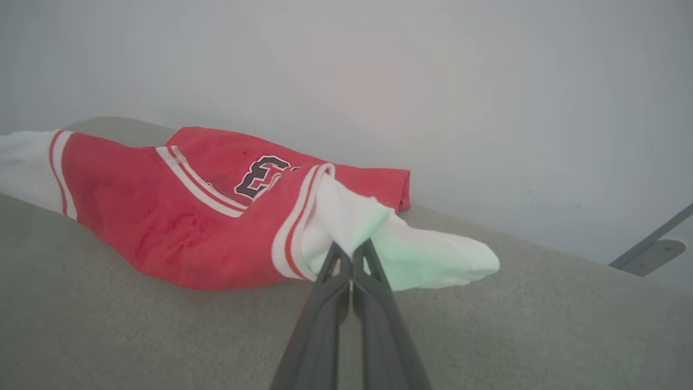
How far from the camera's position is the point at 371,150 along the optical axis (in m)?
0.431

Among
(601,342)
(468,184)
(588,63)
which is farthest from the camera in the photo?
(468,184)

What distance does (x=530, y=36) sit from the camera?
0.871 feet

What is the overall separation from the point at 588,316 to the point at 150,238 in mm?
389

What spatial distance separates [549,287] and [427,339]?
130mm

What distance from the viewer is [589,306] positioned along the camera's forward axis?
22.5 cm

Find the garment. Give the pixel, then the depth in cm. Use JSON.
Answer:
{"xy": [163, 228], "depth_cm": 24.2}

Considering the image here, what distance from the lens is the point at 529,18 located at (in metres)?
0.256

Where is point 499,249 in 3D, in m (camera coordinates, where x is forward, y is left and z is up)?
(0.265, -0.155, -0.056)

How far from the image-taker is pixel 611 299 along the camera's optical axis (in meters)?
0.231

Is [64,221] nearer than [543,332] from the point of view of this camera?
No

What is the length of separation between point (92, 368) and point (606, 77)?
53.7cm

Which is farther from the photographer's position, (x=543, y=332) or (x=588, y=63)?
(x=588, y=63)

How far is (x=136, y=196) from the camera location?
0.804 feet

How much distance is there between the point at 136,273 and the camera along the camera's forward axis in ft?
0.798

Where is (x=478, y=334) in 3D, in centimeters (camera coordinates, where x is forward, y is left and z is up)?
(20.6, -10.5, -11.0)

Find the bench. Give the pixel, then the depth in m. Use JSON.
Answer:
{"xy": [108, 335], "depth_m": 0.207}

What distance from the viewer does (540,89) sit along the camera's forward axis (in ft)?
0.968

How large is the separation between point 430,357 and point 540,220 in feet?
1.115
